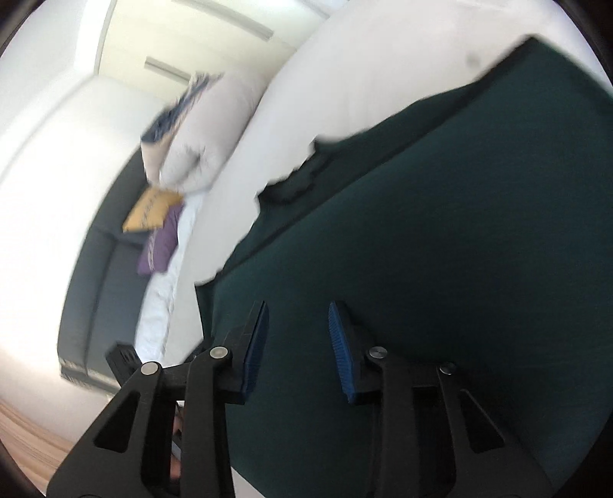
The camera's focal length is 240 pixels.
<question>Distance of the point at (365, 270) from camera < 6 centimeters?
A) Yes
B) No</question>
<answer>B</answer>
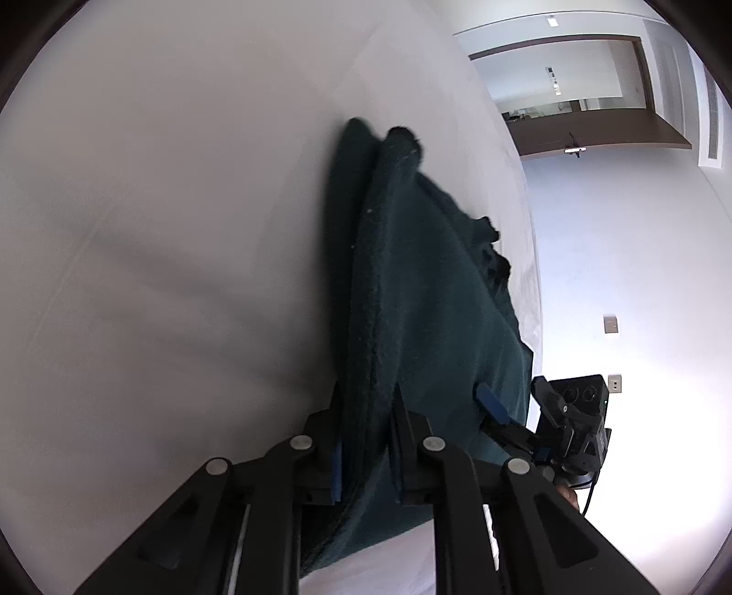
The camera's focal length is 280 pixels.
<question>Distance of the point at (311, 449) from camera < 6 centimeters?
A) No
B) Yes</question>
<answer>A</answer>
